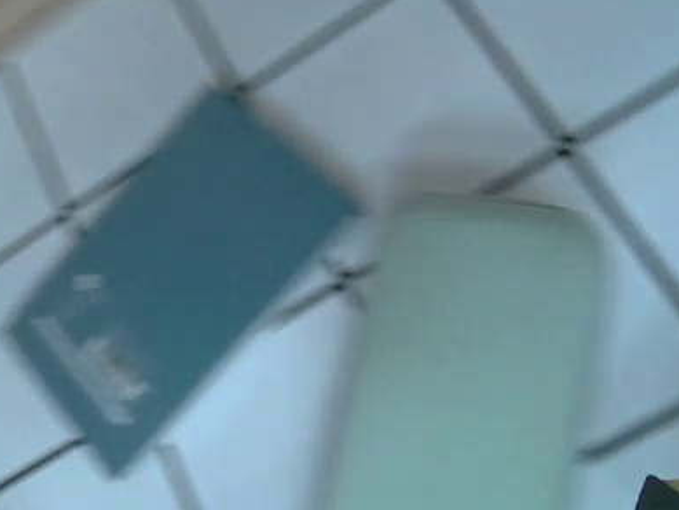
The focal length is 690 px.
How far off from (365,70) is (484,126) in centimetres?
5.7

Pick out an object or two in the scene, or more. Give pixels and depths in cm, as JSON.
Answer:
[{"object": "pale green pencil case", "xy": [459, 418], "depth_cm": 21.6}, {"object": "teal booklet", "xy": [178, 304], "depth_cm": 28.1}]

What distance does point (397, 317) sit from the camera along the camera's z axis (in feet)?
0.74

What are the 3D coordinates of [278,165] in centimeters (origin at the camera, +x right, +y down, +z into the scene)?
(-2.6, -3.7, 28.4)

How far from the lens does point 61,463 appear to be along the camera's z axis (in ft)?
0.96

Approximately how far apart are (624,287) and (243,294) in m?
0.14

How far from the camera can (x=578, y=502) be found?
243 mm

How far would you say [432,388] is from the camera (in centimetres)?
21.9

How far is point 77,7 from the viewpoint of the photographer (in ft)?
1.14

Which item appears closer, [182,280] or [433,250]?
[433,250]

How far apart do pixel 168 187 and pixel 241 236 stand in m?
0.04

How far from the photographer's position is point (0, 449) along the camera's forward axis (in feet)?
0.99

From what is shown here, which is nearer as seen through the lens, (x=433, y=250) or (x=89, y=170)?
(x=433, y=250)

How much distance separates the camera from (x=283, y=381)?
277mm

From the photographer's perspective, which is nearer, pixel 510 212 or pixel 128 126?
pixel 510 212

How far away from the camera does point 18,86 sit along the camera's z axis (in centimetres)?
34.6

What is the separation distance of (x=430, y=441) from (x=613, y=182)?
0.397 feet

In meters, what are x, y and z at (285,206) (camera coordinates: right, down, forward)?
(-0.022, -0.019, 0.279)
